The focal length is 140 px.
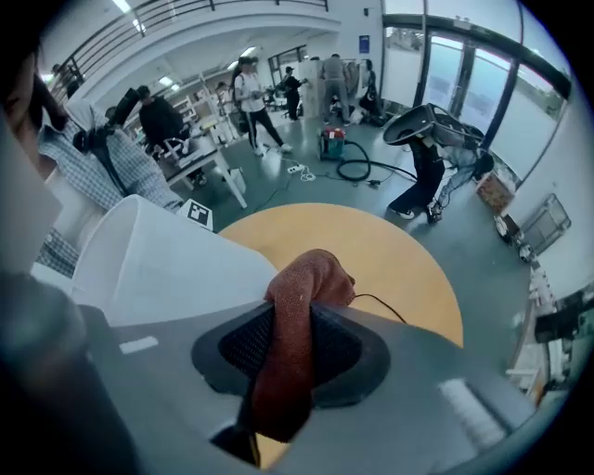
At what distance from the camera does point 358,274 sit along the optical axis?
13.63 inches

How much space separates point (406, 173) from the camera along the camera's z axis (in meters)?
1.53

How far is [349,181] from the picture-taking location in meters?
1.56

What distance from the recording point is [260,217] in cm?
50.1

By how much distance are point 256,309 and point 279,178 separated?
1.84 m

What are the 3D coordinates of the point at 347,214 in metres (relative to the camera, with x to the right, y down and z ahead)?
(0.177, -0.063, 0.451)

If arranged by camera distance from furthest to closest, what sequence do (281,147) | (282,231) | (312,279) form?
(281,147), (282,231), (312,279)

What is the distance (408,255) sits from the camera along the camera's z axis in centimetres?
34.4

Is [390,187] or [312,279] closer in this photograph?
[312,279]

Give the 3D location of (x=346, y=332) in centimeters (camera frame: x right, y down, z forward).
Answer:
(2.7, 5.3, 6.3)

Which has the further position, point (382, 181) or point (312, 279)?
point (382, 181)

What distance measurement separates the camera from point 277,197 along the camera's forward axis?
5.123ft

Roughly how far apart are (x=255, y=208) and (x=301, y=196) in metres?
0.52

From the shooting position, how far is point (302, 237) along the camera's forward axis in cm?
43.1

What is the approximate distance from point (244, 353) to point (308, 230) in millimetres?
390

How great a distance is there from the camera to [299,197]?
151.8 centimetres

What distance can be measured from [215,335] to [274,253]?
0.36 meters

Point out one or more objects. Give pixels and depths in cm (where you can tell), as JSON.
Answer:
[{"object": "reddish-brown cloth", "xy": [302, 312], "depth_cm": 9.3}, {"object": "shade", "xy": [157, 270]}]
